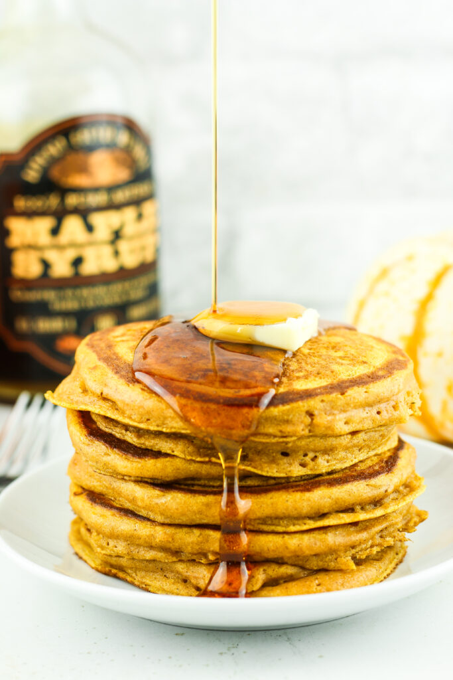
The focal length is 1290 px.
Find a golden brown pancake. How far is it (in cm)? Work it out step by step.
Pixel: (283, 471)
Opposite edges: (68, 474), (414, 469)
Apparent span = √((414 - 68)² + (474 - 469)²) = 346 px
Actual span ≈ 10.4 cm
Distance from the camera = focal length × actual span / apparent span = 1290 × 10.4 / 346 = 38.8 cm
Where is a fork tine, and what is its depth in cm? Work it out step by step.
Pixel: (26, 436)
Opposite edges: (13, 476), (39, 394)
Apparent span = √((39 - 13)² + (476 - 394)²) = 86 px
Actual span ≈ 3.5 cm
Distance from the camera = focal length × actual span / apparent span = 1290 × 3.5 / 86 = 52.5 cm
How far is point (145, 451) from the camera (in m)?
0.388
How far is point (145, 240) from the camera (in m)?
0.609
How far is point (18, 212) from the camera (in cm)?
56.9
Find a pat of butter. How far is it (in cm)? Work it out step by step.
Pixel: (259, 324)
Opposite edges: (192, 321), (316, 326)
Apparent span = √((316 - 192)² + (326 - 321)²) = 124 px
Actual span ≈ 4.0 cm
Distance from the camera = focal length × actual span / apparent span = 1290 × 4.0 / 124 = 41.6 cm
